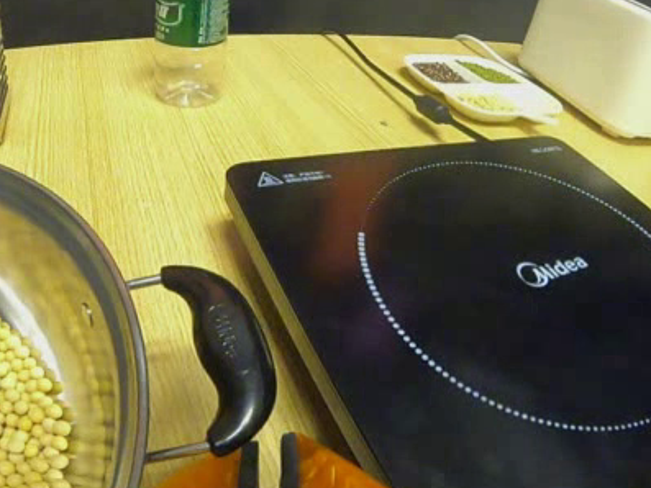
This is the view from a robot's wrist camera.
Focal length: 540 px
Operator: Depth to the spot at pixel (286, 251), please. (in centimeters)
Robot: 22.9 cm
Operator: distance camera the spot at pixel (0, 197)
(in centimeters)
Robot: 19.4 cm
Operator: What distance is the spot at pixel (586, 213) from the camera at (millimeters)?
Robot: 299 mm
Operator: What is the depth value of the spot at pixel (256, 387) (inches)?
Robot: 5.7 in
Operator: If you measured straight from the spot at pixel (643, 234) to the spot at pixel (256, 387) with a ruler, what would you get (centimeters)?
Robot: 27.2 cm
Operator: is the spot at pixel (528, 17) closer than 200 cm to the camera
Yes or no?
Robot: Yes
